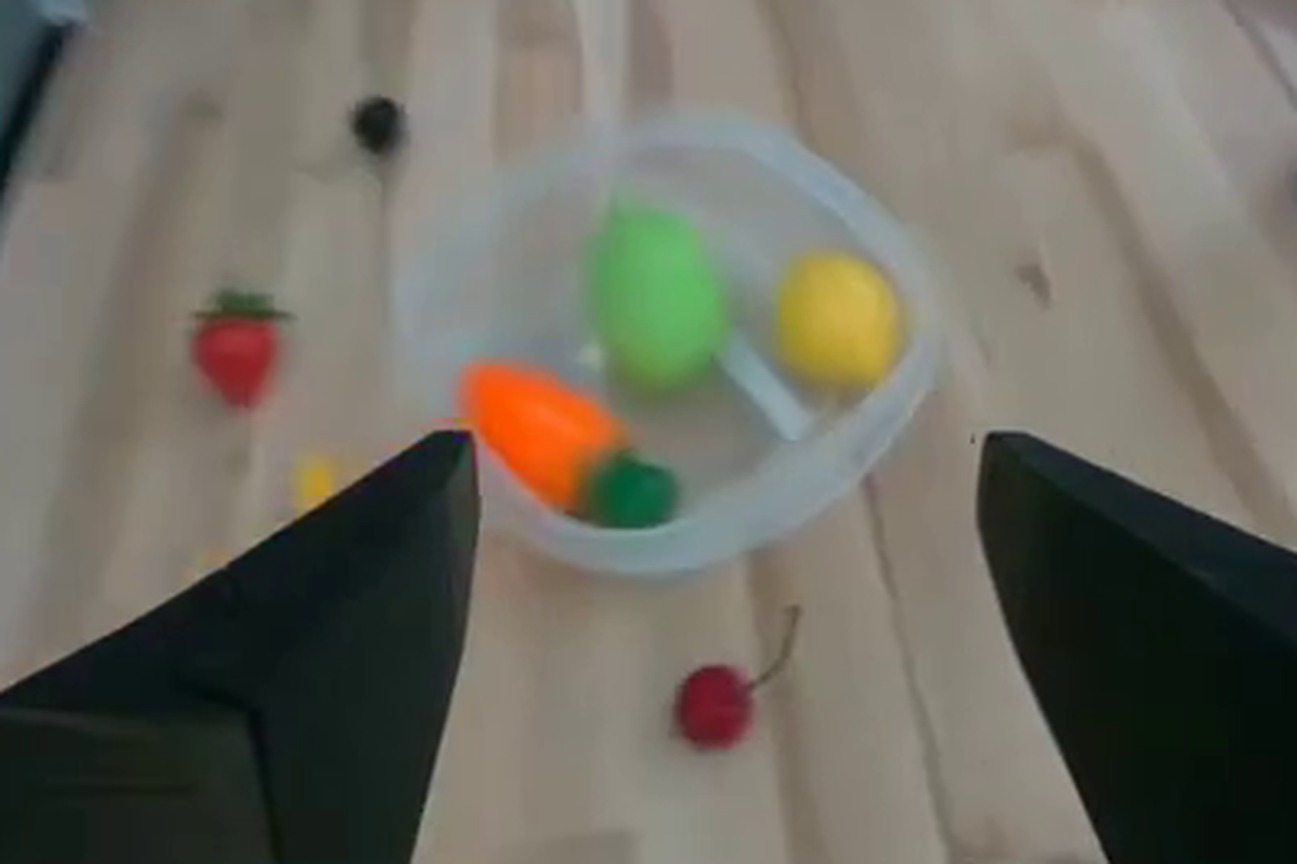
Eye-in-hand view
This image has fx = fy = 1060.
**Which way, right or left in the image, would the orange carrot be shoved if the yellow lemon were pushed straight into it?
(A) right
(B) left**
B

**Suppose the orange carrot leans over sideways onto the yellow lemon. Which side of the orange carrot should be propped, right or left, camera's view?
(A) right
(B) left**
A

